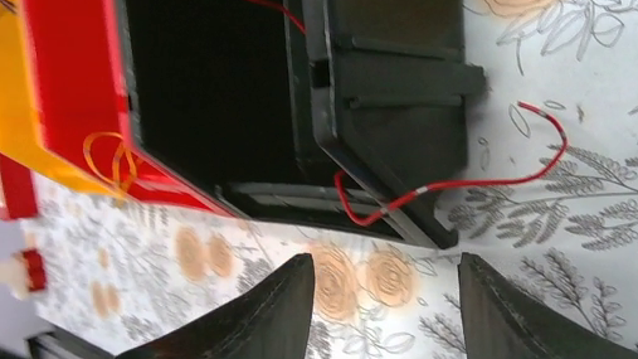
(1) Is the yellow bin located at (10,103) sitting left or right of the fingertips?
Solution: Left, as far as I can tell.
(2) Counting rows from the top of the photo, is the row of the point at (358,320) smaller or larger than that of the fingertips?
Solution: The row number is larger for the point at (358,320).
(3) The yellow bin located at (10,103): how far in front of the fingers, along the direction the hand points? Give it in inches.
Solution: Something like 7.9 inches.
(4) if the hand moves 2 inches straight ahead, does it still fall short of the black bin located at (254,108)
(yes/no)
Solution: Yes
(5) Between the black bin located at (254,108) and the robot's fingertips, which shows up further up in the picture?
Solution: The black bin located at (254,108) is further up in the picture.
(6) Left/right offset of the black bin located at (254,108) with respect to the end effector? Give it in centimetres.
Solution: I'd say 6.2 centimetres to the left.
